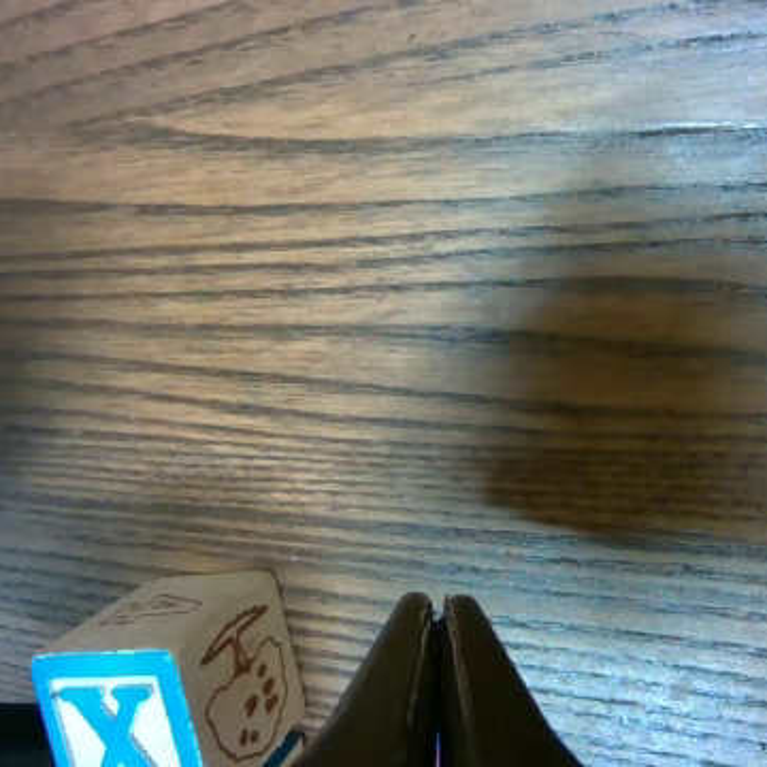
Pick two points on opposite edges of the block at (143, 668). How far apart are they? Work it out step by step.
Actual span: about 4.4 cm
Edges: (33, 668), (297, 668)
Span in the image = 297 - 33 = 264 px
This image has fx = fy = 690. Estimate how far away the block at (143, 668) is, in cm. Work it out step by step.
Distance = focal length * actual span / span in the image = 690 * 4.4 / 264 = 11.5 cm
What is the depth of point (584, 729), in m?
0.119
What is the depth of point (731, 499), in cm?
10.6
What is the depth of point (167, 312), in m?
0.131
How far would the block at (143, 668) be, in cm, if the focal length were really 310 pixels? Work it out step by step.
Distance = focal length * actual span / span in the image = 310 * 4.4 / 264 = 5.2 cm
